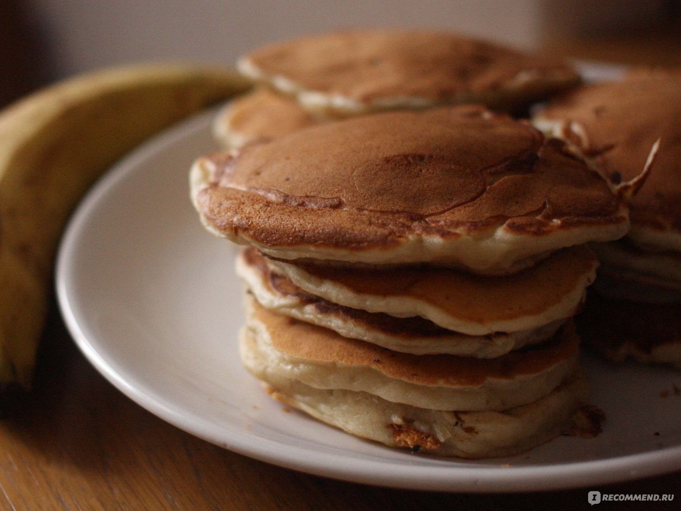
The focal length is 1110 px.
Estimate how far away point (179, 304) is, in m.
0.350
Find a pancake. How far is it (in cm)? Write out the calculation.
Pixel: (410, 192)
Opposite edges: (194, 192), (626, 209)
Apparent size = sqrt((626 - 194)**2 + (209 - 192)**2) = 432 px
Physical size ~ 10.7 cm
Distance = focal length * physical size / apparent size = 1110 * 10.7 / 432 = 27.5 cm
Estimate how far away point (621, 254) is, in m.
0.295
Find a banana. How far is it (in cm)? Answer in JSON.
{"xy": [25, 214], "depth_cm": 38.8}
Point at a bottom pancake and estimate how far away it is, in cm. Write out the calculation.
Pixel: (425, 421)
Opposite edges: (245, 367), (567, 429)
Apparent size = sqrt((567 - 245)**2 + (429 - 367)**2) = 328 px
Physical size ~ 8.1 cm
Distance = focal length * physical size / apparent size = 1110 * 8.1 / 328 = 27.4 cm
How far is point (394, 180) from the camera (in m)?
0.276
